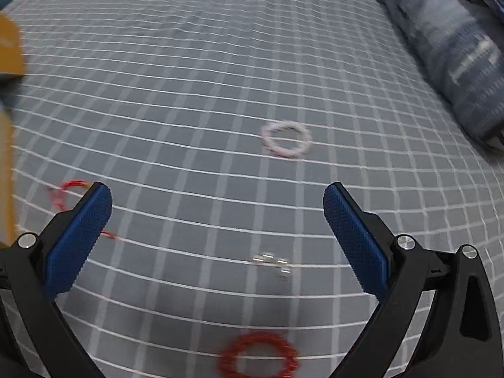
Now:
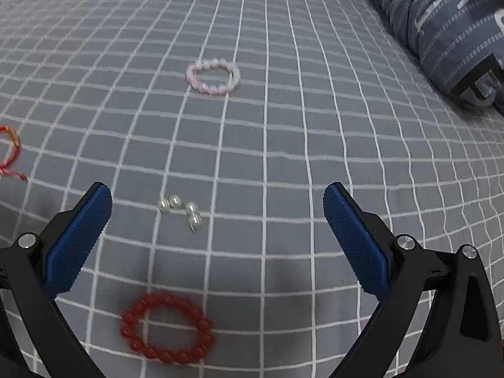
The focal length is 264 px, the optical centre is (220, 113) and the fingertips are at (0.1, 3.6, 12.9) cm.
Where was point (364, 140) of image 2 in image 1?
[412, 193]
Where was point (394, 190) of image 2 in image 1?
[433, 235]
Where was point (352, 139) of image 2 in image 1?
[403, 193]
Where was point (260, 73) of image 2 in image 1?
[325, 132]
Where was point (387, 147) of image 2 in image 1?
[430, 198]
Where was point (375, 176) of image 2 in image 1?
[419, 224]
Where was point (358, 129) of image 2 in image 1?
[408, 184]
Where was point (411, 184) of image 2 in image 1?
[447, 228]
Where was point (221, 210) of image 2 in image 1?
[307, 262]
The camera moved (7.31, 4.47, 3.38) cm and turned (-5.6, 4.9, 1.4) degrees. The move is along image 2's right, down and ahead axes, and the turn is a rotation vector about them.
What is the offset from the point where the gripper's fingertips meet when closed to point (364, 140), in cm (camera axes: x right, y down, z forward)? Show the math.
In image 1: (412, 193)
Lens distortion: too large to triangulate
Estimated depth ≈ 29.2 cm
Right of the camera ≈ 17.8 cm
Down from the camera ≈ 3.4 cm
Offset = (right, down, depth) − fingertips = (17.8, 3.4, 29.2) − (0.1, 3.6, 12.9) = (17.7, -0.2, 16.3) cm
If I closed now, would that point be between the fingertips? no
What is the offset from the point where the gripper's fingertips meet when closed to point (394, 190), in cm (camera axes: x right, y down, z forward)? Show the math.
In image 1: (433, 235)
Lens distortion: too large to triangulate
Estimated depth ≈ 24.9 cm
Right of the camera ≈ 20.3 cm
Down from the camera ≈ 9.0 cm
Offset = (right, down, depth) − fingertips = (20.3, 9.0, 24.9) − (0.1, 3.6, 12.9) = (20.2, 5.4, 12.0) cm
If I closed now, would that point be between the fingertips? no
